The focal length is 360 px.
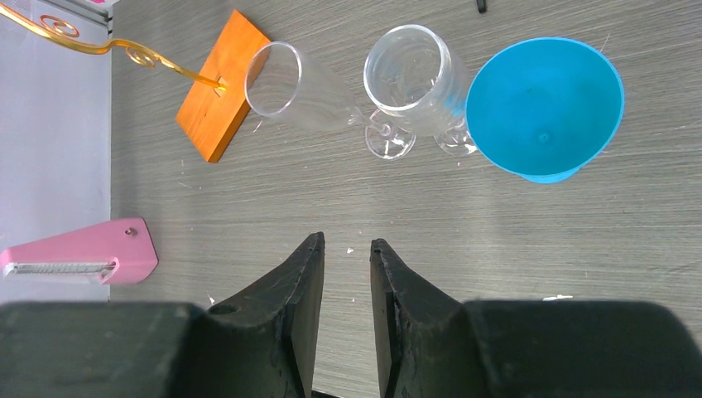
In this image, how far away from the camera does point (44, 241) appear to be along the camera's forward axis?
552mm

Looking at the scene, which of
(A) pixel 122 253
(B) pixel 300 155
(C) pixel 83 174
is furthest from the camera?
(C) pixel 83 174

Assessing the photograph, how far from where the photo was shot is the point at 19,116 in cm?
68.8

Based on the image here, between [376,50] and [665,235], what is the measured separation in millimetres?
292

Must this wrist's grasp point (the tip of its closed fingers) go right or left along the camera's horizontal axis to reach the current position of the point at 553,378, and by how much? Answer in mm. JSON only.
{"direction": "right", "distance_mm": 20}

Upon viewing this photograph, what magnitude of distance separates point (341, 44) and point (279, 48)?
0.245m

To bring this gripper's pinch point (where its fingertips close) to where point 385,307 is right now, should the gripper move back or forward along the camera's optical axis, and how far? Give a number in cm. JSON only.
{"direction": "back", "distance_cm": 6.2}

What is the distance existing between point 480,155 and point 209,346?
1.250ft

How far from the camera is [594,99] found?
0.219 metres

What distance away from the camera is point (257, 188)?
543 mm

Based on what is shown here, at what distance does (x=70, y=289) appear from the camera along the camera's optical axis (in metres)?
0.752

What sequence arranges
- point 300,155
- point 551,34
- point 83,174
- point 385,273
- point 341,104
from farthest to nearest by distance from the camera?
point 83,174, point 300,155, point 551,34, point 341,104, point 385,273

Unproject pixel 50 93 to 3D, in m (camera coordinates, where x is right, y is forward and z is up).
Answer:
(-0.627, 0.732, 0.220)

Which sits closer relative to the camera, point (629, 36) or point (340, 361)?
point (629, 36)

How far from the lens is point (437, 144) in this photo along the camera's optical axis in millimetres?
407

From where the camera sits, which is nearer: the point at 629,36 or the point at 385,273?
the point at 385,273

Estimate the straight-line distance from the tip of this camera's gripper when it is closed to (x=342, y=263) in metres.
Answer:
0.322

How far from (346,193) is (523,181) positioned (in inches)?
8.25

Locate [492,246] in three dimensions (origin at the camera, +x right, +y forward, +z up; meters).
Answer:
(0.146, 0.375, -0.049)

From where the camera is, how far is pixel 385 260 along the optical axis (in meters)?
0.110

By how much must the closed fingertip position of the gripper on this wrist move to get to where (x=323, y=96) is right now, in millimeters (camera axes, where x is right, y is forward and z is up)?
(-20, 121, 95)

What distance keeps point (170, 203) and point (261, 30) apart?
0.344 meters

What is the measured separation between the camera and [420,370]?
2.30 inches

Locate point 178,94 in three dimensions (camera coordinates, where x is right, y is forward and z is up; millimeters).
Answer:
(-318, 648, 193)

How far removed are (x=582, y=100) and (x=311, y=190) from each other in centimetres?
33.5

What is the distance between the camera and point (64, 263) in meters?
0.563
